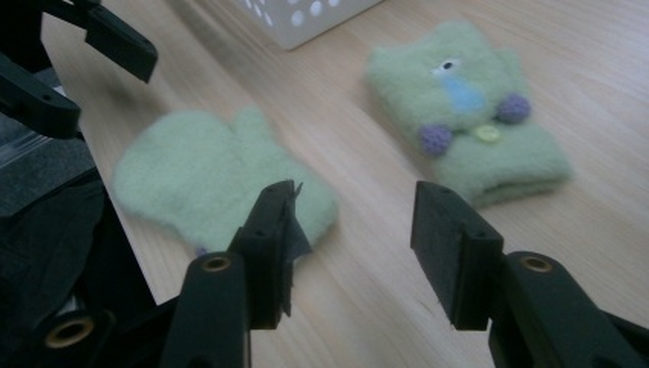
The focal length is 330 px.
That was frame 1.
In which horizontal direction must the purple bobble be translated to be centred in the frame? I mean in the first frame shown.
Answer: left
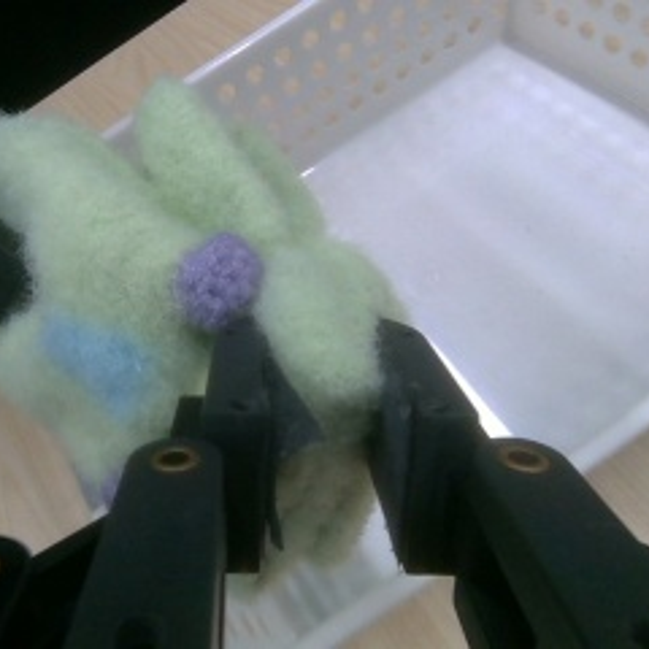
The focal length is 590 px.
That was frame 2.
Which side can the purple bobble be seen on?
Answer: left
